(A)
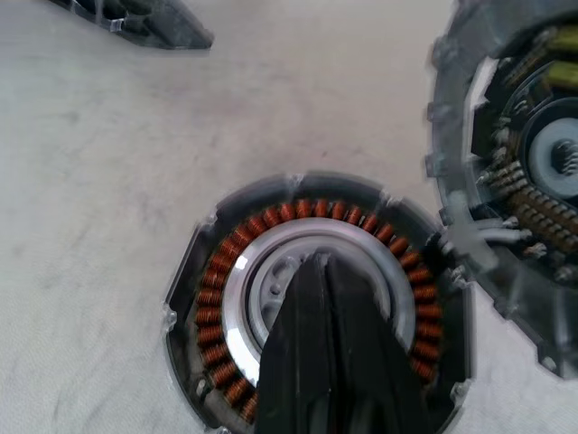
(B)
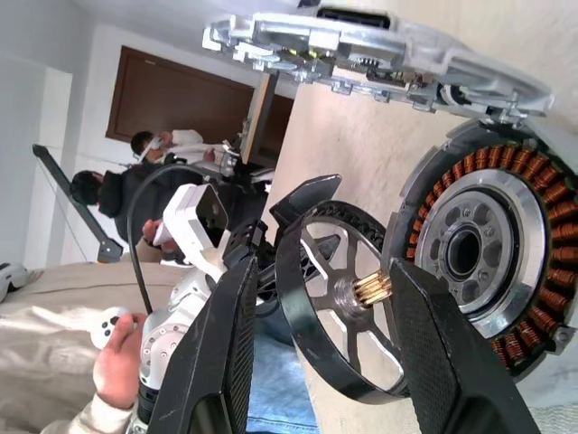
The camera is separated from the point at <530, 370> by 3.7 in.
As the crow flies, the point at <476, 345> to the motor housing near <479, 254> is 2.4 in.
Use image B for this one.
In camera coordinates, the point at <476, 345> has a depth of 2.5 in.
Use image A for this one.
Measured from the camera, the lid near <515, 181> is 3.3 in away.
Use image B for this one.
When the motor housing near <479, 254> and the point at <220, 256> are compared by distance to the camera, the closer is the motor housing near <479, 254>.
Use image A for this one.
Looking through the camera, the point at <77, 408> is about 4.2 in away.
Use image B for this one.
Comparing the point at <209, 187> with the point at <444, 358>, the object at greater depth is the point at <209, 187>.
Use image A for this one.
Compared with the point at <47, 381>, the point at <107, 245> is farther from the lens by 1.0 in.
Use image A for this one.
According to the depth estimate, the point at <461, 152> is 3.8 in from the camera.
